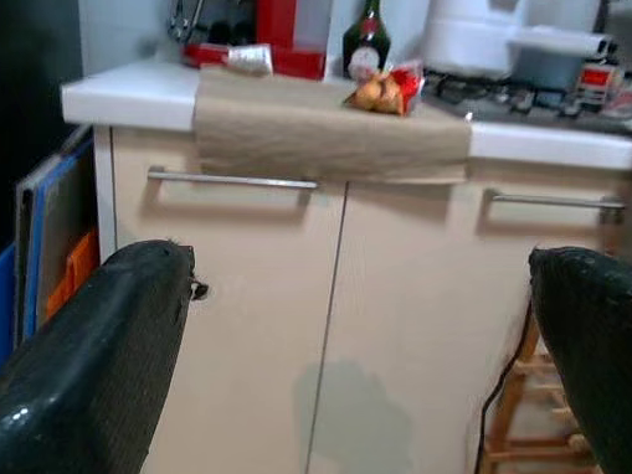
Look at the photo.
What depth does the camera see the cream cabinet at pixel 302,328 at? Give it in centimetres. 70.9 cm
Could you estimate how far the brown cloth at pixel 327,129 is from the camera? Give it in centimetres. 57.7 cm
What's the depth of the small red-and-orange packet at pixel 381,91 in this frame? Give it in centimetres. 59.1 cm
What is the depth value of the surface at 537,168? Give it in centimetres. 64.9 cm
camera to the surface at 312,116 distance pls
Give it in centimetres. 57.5 cm
